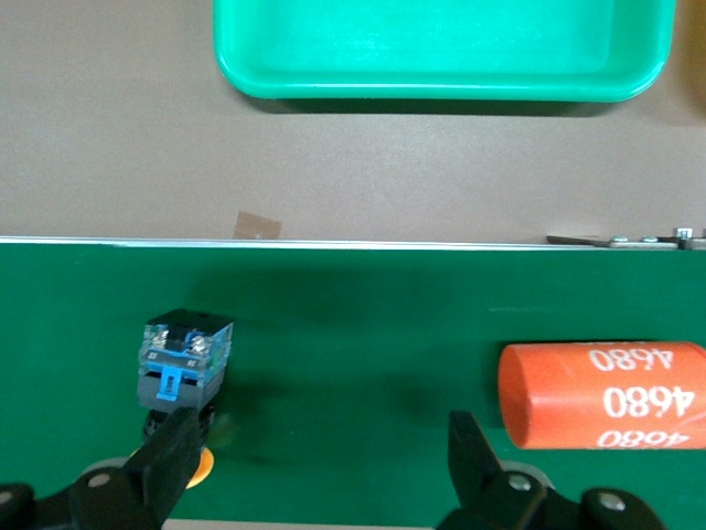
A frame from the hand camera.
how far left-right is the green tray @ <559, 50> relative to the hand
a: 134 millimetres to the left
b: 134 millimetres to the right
b: 134 millimetres to the right
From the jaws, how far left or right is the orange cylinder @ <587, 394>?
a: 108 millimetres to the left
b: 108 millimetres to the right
b: 108 millimetres to the right
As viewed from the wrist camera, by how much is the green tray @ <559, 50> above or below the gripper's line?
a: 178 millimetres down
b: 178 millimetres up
b: 178 millimetres up
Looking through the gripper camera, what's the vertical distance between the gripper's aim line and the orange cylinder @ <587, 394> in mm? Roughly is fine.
5 millimetres up
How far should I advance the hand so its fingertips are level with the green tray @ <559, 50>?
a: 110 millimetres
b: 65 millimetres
a: 110 millimetres
